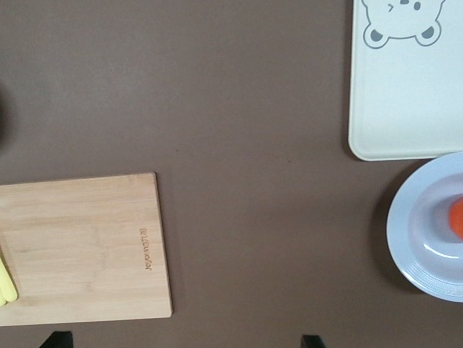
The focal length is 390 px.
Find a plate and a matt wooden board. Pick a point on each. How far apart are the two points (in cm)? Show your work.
Plate: at (453, 270), depth ≈ 60.5 cm
Matt wooden board: at (81, 243), depth ≈ 60.5 cm
Difference across the image ≈ 58.7 cm
Depth difference = 60.5 - 60.5 = 0.0 cm
Straight-line distance = sqrt(difference across the image^2 + depth difference^2) = sqrt(58.7^2 + 0.0^2) = 58.7 cm
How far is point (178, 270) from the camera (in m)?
0.625
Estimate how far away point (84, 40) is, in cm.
54.1
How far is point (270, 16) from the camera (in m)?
0.526
